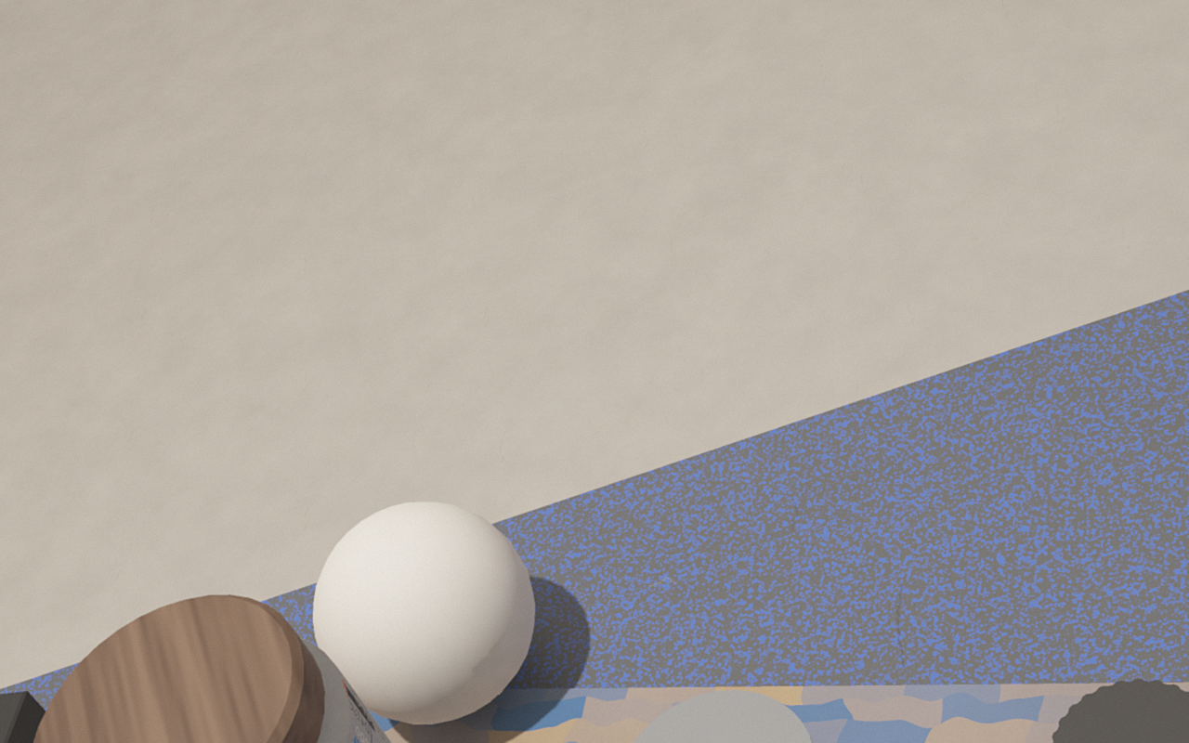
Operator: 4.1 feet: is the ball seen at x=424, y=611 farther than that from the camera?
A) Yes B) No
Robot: B)
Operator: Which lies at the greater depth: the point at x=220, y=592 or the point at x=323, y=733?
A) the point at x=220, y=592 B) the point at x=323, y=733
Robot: A)
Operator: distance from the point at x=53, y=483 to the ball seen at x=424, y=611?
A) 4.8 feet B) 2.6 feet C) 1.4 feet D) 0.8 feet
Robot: A)
